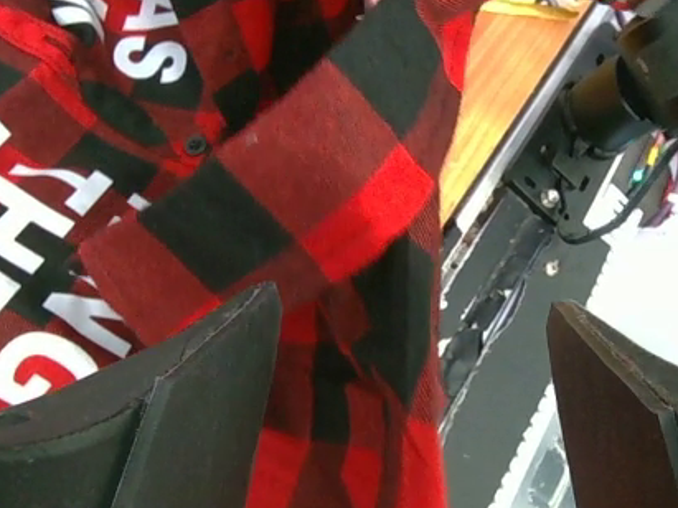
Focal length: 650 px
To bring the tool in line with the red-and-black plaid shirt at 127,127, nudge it left.
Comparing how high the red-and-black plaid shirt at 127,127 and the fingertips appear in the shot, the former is higher.
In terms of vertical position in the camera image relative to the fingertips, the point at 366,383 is further down.
